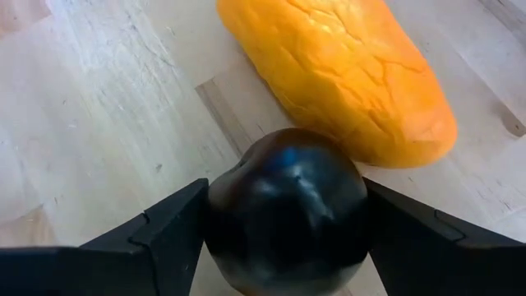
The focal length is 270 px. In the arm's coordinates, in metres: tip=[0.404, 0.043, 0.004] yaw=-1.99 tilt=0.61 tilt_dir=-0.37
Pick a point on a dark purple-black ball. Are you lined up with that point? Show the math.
Dark purple-black ball: pixel (287, 215)
Spot straight below the gripper: (288, 192)
Error right in the image: about -0.003 m
Error up in the image: about -0.009 m
Image right, in the arm's axes = (cos(yaw), sin(yaw)) = (cos(-1.99), sin(-1.99)) = (-0.407, -0.913)
Image up, in the arm's axes = (-sin(yaw), cos(yaw)) = (0.913, -0.407)
Move = error right * image right + error up * image up = -0.003 * (-0.407, -0.913) + (-0.009) * (0.913, -0.407) = (-0.007, 0.006) m
New position = tip + move = (0.404, 0.043) + (-0.007, 0.006) = (0.397, 0.049) m
Distance to move = sqrt((-0.007)^2 + 0.006^2) = 0.009 m
Lined up (within 0.02 m)? 0.009 < 0.02, so yes
